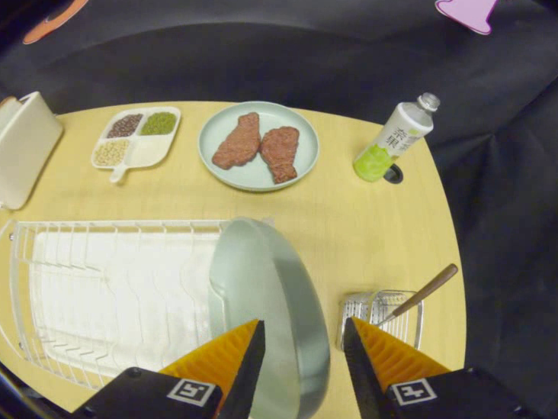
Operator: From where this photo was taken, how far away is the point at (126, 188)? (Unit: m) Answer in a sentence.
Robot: Looking through the camera, the point at (126, 188) is about 0.362 metres away.
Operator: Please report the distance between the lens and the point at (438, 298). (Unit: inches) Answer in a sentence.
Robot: The z-distance from the camera to the point at (438, 298) is 13.4 inches.
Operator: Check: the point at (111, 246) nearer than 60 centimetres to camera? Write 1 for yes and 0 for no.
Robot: 1
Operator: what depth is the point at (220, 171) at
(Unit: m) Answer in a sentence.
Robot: The point at (220, 171) has a depth from the camera of 0.395 metres.
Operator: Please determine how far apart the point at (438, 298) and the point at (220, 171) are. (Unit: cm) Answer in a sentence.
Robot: The point at (438, 298) and the point at (220, 171) sit about 45.4 centimetres from each other.
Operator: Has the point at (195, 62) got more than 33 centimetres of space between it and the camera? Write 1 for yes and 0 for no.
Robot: 1
